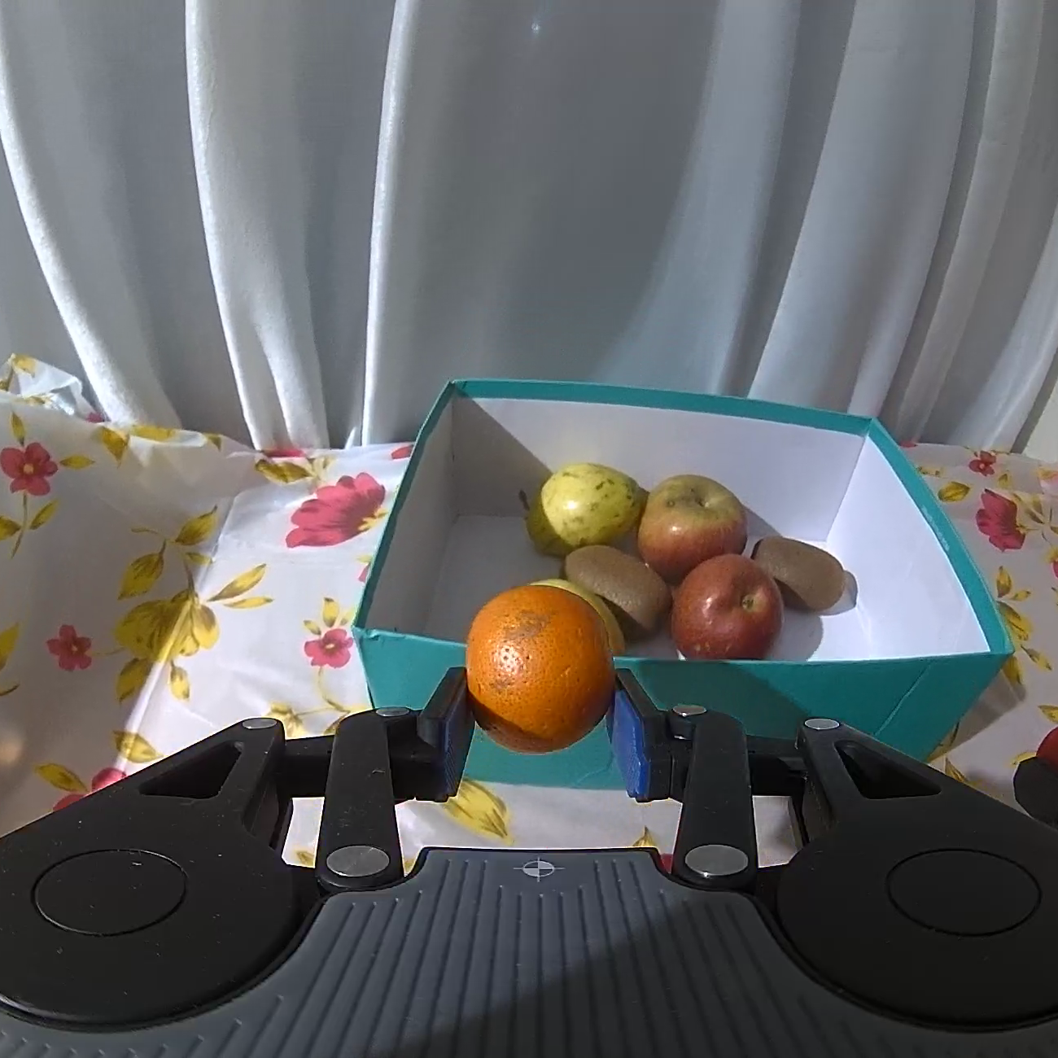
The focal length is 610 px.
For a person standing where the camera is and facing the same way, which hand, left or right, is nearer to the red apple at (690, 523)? Right.
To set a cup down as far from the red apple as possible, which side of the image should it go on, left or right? Left.
